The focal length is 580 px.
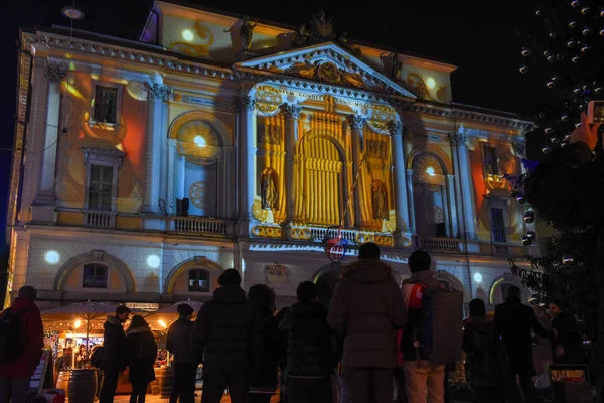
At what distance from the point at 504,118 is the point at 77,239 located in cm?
2259

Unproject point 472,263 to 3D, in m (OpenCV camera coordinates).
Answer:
(8.45, 3.07, 28.69)

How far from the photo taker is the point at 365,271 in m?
5.89

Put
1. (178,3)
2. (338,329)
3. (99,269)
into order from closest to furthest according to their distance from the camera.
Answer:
(338,329) < (99,269) < (178,3)

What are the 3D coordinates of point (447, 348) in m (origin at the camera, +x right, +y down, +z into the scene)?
(1.43, 1.44, 5.70)

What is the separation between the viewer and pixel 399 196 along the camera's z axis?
2734cm

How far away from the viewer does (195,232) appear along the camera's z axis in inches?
930

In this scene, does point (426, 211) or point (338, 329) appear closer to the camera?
point (338, 329)

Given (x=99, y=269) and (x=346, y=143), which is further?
(x=346, y=143)

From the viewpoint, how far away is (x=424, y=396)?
5.93 meters

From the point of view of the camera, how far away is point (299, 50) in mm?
26484

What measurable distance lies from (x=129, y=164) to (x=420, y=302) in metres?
19.5

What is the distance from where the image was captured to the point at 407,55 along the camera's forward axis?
3155 centimetres

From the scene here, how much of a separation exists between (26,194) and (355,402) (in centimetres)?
1945

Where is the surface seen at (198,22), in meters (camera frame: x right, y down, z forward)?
(-4.76, -8.25, 26.73)

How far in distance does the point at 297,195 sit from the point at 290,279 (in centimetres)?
377

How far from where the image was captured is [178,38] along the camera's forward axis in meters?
26.2

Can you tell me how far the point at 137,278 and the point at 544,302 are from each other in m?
16.1

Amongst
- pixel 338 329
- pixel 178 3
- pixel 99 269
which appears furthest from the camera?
pixel 178 3

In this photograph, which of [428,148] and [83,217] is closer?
[83,217]

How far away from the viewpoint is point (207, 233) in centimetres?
2384

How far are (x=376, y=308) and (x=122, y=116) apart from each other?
2034 cm

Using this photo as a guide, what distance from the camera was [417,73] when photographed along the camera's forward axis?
31.9m
